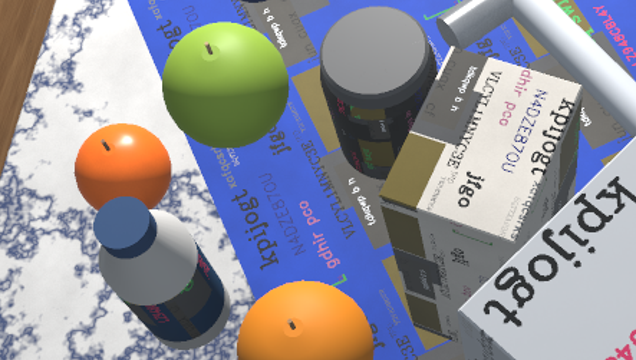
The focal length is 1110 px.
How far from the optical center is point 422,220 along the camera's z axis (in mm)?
507

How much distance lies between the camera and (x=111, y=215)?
581mm

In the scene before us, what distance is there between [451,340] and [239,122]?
185mm

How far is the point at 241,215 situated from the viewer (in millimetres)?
711

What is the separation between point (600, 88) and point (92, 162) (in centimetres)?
31.5

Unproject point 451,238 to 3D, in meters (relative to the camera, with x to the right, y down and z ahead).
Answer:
(0.062, 0.027, 0.511)

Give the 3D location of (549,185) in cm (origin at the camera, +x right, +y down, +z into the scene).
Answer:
(10.9, 0.3, 51.9)

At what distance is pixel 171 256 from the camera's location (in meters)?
0.59

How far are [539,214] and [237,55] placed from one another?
0.788ft

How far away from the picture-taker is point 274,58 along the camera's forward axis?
0.70 metres

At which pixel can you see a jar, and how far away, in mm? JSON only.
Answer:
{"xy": [375, 83], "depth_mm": 621}

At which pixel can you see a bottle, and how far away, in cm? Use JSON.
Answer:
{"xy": [161, 273], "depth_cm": 59.4}

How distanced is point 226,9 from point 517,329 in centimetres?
49.3

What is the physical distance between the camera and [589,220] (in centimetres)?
35.6

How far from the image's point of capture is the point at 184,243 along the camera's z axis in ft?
1.98

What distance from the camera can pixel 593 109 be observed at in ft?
2.31
